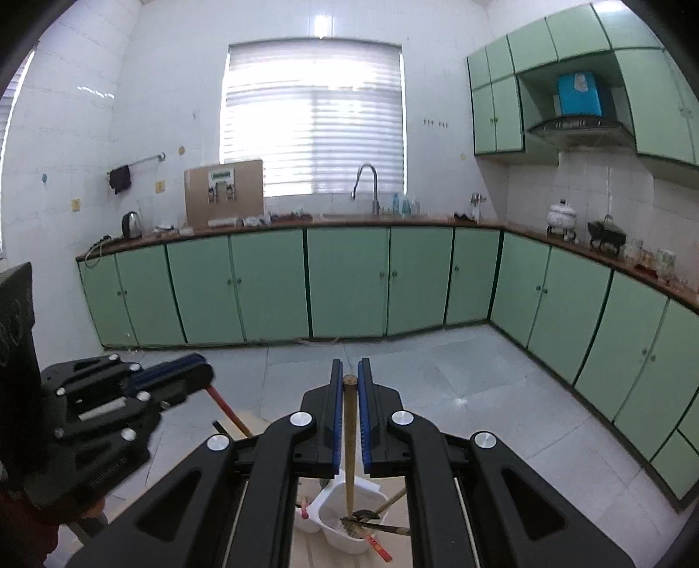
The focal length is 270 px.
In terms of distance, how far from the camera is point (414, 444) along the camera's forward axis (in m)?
0.067

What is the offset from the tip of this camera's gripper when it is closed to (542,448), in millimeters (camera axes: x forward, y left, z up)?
(688, -855, -632)

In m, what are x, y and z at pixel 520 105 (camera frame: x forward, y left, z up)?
(1.245, -1.220, 1.366)

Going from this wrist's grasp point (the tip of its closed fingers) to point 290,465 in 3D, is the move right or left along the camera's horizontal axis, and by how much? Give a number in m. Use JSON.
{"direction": "left", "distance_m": 0.017}

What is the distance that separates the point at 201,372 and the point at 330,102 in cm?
213.5

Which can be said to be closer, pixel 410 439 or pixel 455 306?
pixel 410 439

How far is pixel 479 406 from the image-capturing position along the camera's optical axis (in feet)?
3.759

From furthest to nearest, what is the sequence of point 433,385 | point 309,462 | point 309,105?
point 309,105, point 433,385, point 309,462

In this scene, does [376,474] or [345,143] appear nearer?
[376,474]

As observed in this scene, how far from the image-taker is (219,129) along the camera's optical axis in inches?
60.68

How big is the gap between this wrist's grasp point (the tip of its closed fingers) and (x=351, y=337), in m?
1.674

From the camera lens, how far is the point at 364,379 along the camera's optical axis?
0.104 meters

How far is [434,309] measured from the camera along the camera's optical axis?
5.807 feet

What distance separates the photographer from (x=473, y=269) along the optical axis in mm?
1736

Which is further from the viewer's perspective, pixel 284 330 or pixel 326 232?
pixel 284 330

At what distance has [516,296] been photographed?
62.70 inches

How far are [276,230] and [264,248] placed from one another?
0.117 meters

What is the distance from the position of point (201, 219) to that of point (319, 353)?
1154mm

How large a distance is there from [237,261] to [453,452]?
154.1 centimetres

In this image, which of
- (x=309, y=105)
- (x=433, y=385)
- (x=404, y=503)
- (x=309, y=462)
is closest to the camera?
(x=309, y=462)

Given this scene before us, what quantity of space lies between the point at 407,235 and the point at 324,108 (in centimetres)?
118.7

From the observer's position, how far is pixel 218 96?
142.9 cm

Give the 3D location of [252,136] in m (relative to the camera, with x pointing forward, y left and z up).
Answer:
(1.636, 0.715, 1.196)

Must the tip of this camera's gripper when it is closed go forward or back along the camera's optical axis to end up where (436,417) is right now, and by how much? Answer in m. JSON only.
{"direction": "forward", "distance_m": 0.985}

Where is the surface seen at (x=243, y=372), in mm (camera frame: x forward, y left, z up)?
(1421, 608, -427)

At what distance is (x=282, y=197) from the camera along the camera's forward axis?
185.1 centimetres

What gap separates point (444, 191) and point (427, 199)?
0.181m
